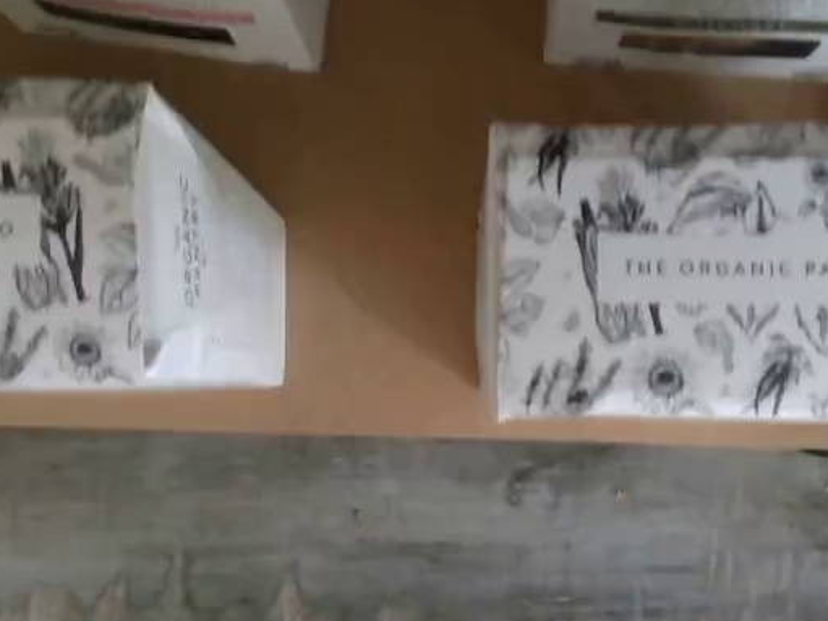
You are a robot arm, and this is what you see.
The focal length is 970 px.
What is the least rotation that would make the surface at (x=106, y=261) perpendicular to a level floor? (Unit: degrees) 81
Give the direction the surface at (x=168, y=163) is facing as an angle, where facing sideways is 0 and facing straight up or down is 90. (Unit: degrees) 9
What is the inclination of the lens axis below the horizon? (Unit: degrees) 84
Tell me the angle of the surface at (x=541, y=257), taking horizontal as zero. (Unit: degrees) 6
